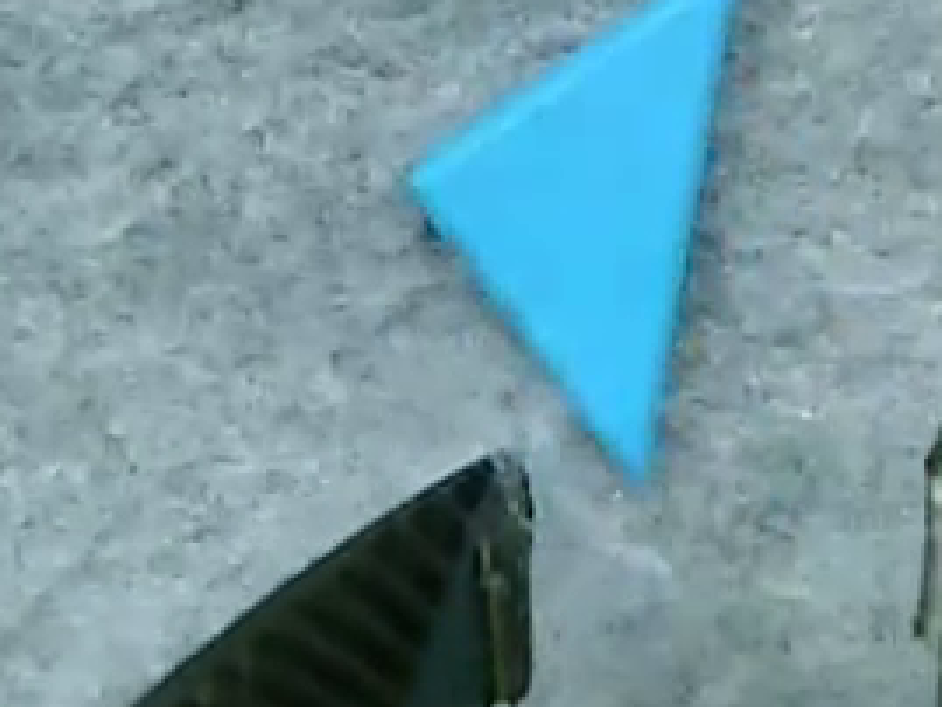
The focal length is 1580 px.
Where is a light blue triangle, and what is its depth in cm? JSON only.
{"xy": [565, 194], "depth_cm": 13.2}
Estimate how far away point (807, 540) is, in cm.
14.9
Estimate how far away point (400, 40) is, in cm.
13.8
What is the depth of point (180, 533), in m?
0.152
